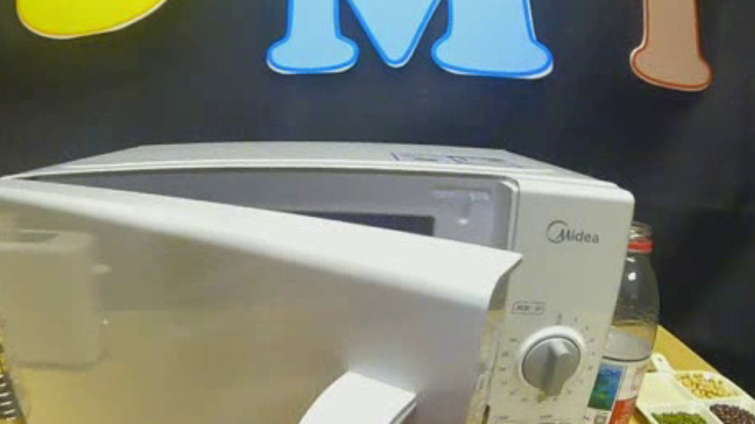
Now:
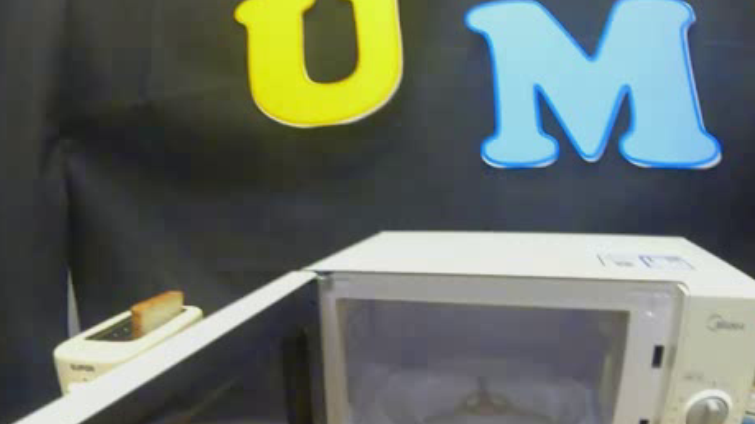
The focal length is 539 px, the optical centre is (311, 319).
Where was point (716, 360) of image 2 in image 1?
[560, 286]
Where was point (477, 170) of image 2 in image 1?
[262, 79]
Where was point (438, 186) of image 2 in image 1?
[214, 98]
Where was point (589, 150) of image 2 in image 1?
[395, 55]
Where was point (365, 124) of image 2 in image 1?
[135, 32]
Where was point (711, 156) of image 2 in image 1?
[540, 67]
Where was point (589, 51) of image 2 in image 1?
out of view
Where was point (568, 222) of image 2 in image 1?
[364, 133]
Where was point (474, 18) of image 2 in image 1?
out of view
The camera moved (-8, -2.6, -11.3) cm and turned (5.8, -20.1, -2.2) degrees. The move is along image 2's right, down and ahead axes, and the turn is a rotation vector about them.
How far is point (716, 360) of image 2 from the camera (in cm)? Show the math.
Same point in image 1: (560, 286)
Lens distortion: too large to triangulate
Depth by eye: about 32.9 cm
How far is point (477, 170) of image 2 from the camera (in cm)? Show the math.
Same point in image 1: (262, 79)
Lens distortion: too large to triangulate
Depth by eye: about 74.4 cm
